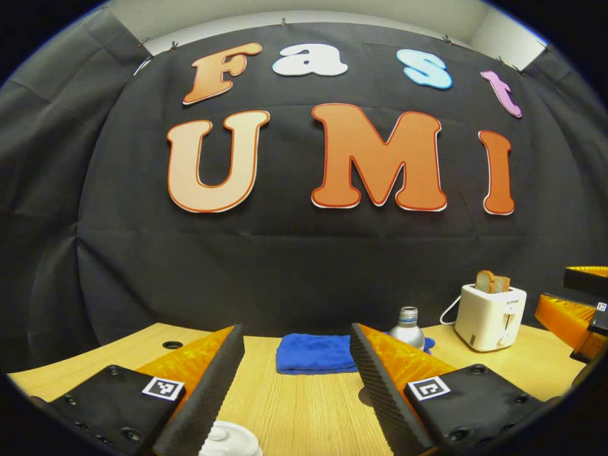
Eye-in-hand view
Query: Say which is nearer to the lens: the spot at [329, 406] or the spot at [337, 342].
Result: The spot at [329, 406]
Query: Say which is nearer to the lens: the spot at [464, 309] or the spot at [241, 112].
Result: The spot at [464, 309]
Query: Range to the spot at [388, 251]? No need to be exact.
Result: About 55 centimetres
